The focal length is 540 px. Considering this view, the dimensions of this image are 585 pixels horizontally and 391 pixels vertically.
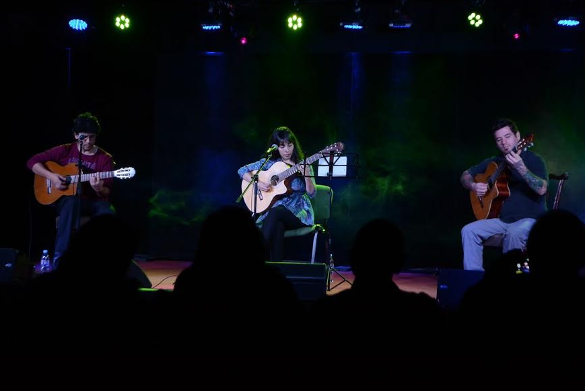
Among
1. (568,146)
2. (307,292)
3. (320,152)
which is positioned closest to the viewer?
(307,292)

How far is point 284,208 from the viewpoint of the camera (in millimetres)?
5485

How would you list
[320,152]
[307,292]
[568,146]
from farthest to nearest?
1. [568,146]
2. [320,152]
3. [307,292]

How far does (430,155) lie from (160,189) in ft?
12.0

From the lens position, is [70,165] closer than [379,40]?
Yes

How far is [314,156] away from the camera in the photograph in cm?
541

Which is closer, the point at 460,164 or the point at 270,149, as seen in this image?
the point at 270,149

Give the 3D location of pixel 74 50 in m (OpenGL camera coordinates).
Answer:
(-2.85, 1.89, -7.17)

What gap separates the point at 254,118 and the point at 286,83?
2.07 feet

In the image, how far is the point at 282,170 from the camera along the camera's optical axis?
565cm

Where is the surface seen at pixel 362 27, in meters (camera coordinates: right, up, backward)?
(0.84, 2.02, -6.54)

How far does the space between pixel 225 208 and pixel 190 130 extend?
566cm

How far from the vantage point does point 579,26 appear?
21.0ft

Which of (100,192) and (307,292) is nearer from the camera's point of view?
(307,292)

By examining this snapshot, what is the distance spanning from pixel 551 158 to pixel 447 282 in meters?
4.18

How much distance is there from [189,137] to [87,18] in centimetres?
195

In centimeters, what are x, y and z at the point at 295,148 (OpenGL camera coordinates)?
(3, 49, -569)

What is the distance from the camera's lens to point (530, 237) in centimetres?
189

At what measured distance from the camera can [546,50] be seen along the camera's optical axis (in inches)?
262

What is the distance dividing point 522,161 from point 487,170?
1.59 ft

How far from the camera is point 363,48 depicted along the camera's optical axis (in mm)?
6977

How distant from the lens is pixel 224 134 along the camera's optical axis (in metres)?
7.37

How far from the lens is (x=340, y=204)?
714cm
